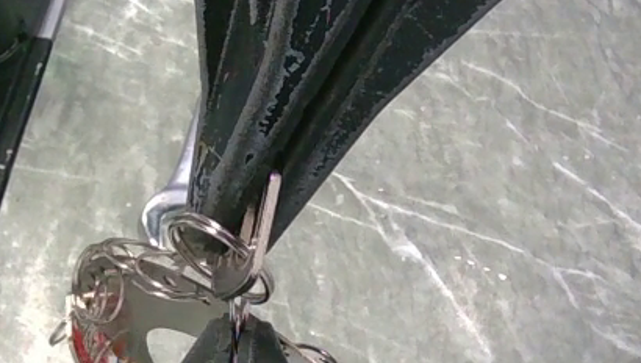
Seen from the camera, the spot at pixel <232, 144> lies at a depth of 11 cm.
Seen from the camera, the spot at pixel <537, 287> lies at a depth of 43 cm.
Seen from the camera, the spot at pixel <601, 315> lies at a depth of 43 cm.
